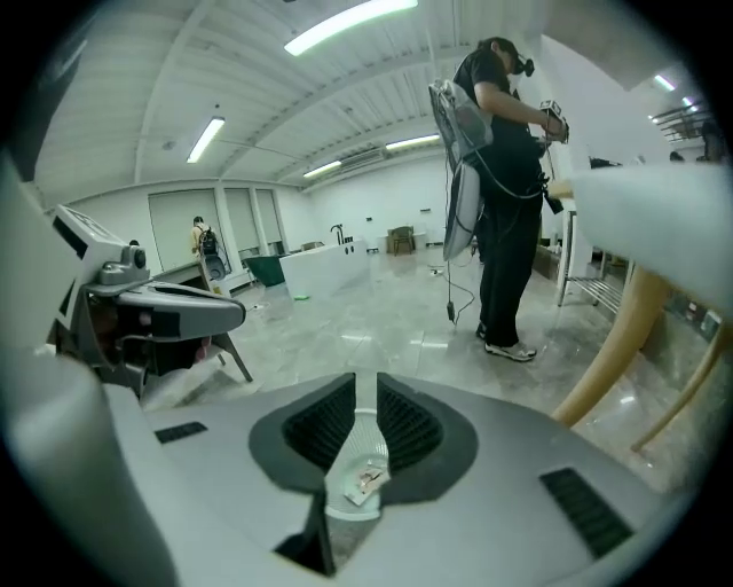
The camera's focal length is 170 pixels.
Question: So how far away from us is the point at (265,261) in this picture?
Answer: 3.02 m.

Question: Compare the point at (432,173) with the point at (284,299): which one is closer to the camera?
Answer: The point at (284,299).

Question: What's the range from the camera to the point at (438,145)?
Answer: 3.43 m.

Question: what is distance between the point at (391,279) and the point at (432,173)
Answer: 3.73 m.

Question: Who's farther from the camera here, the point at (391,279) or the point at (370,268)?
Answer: The point at (370,268).

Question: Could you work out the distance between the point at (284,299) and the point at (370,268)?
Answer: 1.59 m.

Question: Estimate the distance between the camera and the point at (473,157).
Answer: 0.53 m.

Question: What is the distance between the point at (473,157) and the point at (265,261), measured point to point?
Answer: 3.43 m.

